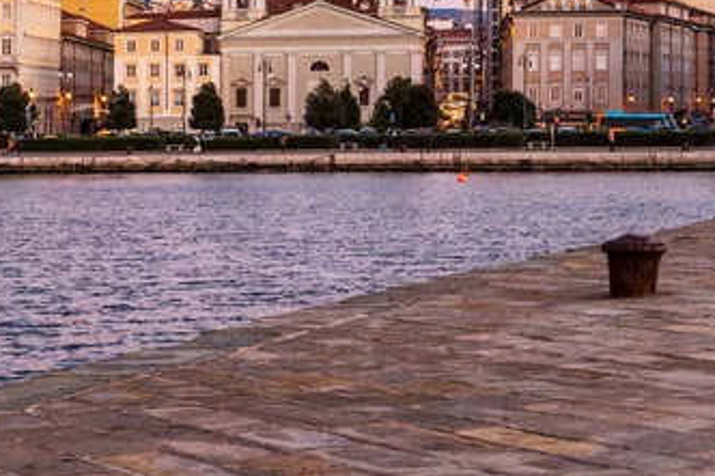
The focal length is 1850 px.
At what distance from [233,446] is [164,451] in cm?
34

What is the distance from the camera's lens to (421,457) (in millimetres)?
8512

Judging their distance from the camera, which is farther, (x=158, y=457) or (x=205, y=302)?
(x=205, y=302)

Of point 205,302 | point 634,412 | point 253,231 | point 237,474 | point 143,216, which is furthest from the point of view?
point 143,216

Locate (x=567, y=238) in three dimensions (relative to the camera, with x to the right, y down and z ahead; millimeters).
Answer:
(5301, 1, 46496)

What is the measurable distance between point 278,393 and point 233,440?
1738 millimetres

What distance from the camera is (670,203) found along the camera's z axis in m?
65.9

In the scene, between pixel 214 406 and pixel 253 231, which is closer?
pixel 214 406

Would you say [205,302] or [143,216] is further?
[143,216]

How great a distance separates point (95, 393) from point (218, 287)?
70.0 feet

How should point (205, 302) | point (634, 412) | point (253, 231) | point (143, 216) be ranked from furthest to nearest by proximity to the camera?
1. point (143, 216)
2. point (253, 231)
3. point (205, 302)
4. point (634, 412)

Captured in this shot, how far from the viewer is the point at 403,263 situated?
37.9 m

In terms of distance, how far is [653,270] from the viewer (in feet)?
54.7

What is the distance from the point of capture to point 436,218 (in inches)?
2258

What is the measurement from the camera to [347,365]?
39.8 ft

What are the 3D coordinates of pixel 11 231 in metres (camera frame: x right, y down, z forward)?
(-9.89, -0.19, 53.16)

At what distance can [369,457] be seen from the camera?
28.1ft

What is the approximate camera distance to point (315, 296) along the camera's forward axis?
30.2 m

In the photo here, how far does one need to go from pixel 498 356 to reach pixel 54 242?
35906mm

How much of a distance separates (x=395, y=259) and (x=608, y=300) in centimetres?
2286

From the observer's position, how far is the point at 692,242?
25473 mm

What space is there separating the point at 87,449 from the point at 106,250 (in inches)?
1355

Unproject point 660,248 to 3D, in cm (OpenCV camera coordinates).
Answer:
(273, 10, 1662)
